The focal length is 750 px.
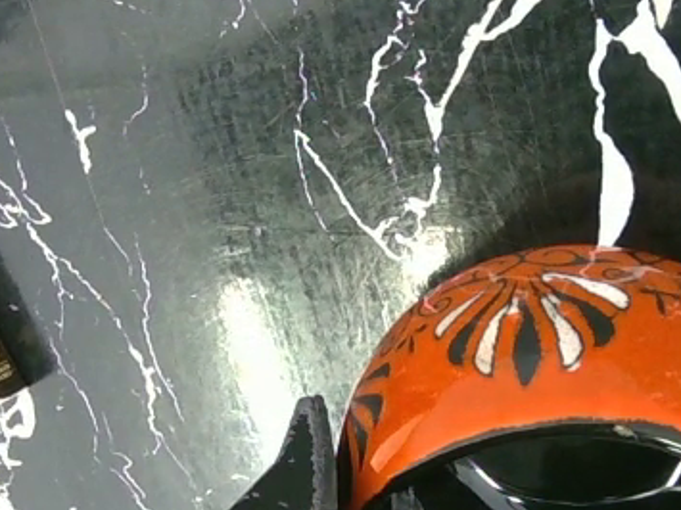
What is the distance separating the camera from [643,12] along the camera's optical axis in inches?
5.40

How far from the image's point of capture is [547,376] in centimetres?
9.9

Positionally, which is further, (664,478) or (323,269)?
(323,269)

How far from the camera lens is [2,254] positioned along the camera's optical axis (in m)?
0.223

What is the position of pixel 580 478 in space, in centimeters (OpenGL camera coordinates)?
(5.1, -4.7, -15.3)

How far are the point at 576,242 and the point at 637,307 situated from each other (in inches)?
1.85

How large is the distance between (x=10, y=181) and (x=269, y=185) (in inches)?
3.21

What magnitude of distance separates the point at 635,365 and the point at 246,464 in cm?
13.6

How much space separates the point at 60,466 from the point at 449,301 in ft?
0.558

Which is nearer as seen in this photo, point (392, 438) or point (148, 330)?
point (392, 438)

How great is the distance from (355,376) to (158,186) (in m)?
0.069

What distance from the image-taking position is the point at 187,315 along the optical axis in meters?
0.201

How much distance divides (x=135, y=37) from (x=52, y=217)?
0.190 ft

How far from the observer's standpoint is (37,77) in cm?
19.9

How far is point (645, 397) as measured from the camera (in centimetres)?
9.4

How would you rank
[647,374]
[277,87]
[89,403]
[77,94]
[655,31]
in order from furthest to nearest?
[89,403], [77,94], [277,87], [655,31], [647,374]

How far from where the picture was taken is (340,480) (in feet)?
0.382

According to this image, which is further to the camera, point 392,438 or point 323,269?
point 323,269

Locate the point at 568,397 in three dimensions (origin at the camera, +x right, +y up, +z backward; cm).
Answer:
(3.0, -1.9, -9.6)

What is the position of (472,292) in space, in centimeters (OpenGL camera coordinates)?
(2.2, -0.6, -12.3)

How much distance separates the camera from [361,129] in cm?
16.7

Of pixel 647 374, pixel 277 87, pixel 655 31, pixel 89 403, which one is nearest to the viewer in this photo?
pixel 647 374

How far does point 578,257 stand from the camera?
12.3 centimetres
